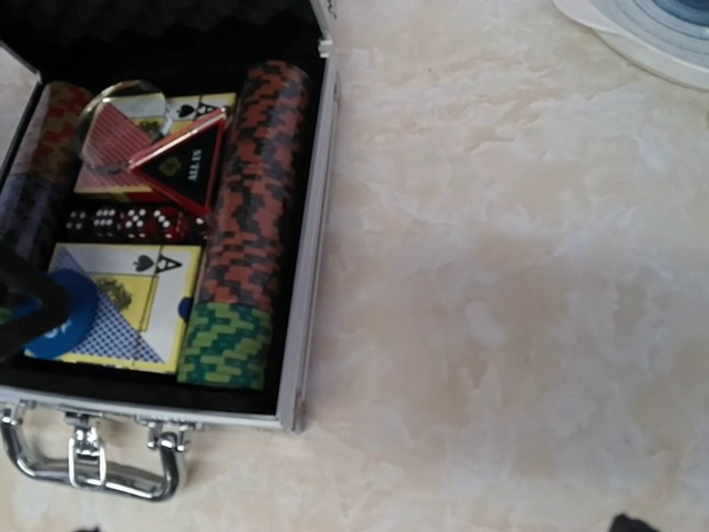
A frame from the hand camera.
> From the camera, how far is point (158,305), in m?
0.267 m
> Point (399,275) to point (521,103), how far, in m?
0.127 m
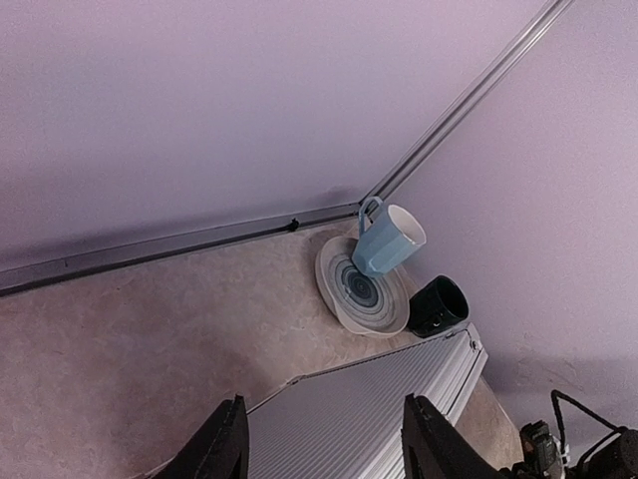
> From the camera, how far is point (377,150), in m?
0.607 m
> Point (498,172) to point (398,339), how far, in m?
0.376 m
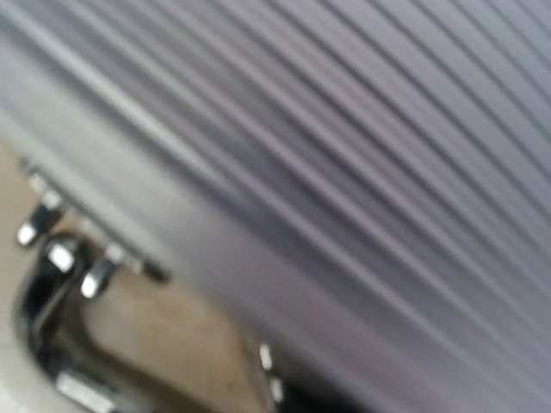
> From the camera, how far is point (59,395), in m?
0.096 m
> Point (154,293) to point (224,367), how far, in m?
0.025 m
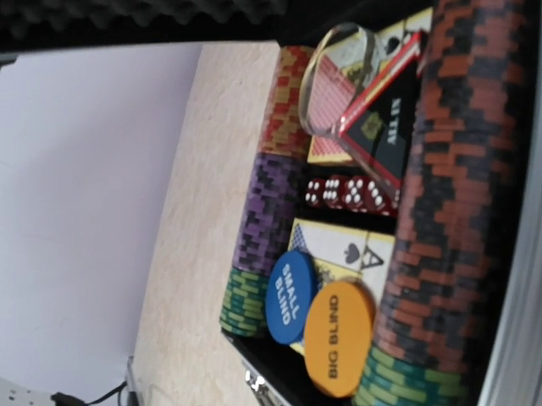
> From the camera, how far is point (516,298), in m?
0.101 m
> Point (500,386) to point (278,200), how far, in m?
0.162 m
